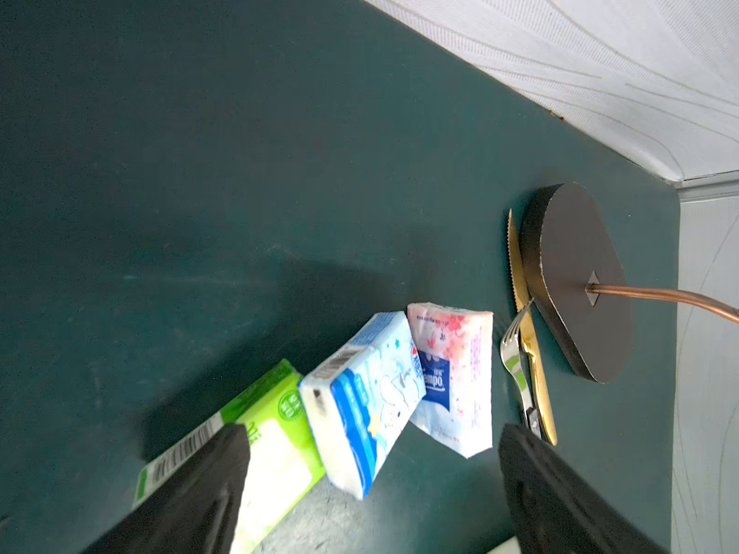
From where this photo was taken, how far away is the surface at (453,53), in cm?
23.5
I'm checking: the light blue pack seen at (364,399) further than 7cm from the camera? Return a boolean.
true
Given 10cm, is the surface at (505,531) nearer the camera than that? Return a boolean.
false
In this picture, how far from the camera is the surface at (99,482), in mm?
133
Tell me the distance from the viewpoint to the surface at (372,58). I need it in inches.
7.7
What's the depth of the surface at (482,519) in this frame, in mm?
256
